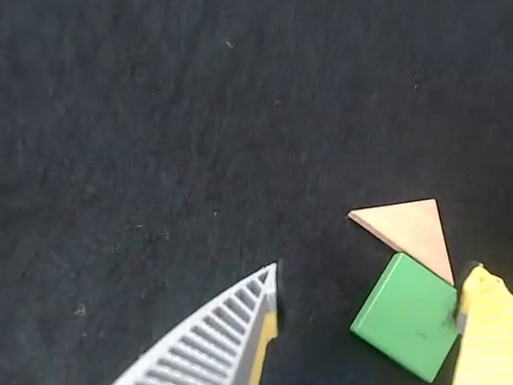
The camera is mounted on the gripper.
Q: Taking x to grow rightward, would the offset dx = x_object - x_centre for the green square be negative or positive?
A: positive
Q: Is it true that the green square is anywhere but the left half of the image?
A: yes
